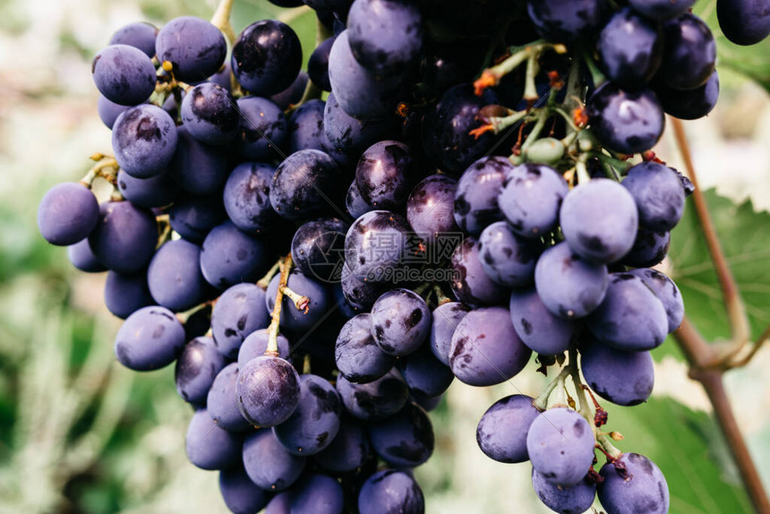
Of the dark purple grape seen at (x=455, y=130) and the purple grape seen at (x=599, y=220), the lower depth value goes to the purple grape.
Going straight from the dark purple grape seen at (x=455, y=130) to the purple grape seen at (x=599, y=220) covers 1.7 inches.
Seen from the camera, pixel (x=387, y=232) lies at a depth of 7.7 inches.
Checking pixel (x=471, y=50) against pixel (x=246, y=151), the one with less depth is pixel (x=471, y=50).
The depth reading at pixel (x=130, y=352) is 9.7 inches.
